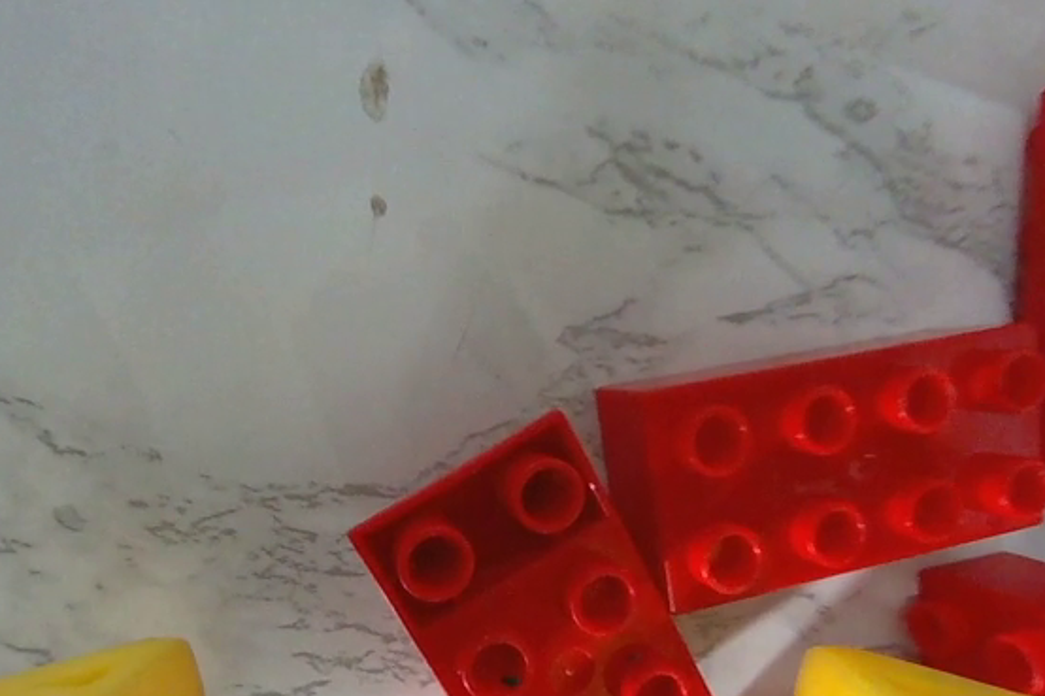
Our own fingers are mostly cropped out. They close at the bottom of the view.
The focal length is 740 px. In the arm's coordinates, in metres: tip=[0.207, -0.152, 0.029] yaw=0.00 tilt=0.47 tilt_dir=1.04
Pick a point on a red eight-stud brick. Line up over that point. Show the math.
Red eight-stud brick: at (549, 651)
Spot straight below the gripper: (497, 679)
Error right in the picture ~ 0.007 m
Error up in the picture ~ 0.003 m
Picture right, in the arm's axes = (cos(yaw), sin(yaw)) = (cos(0.00), sin(0.00)) = (1.000, 0.000)
Picture up, in the arm's axes = (-sin(yaw), cos(yaw)) = (0.000, 1.000)
Move = error right * picture right + error up * picture up = 0.007 * (1.000, 0.000) + 0.003 * (0.000, 1.000) = (0.007, 0.003) m
Target = tip + move = (0.207, -0.152) + (0.007, 0.003) = (0.214, -0.149) m
Length of the move = sqrt(0.007**2 + 0.003**2) = 0.008 m
Already lined up (within 0.02 m)? 0.008 < 0.02, so yes
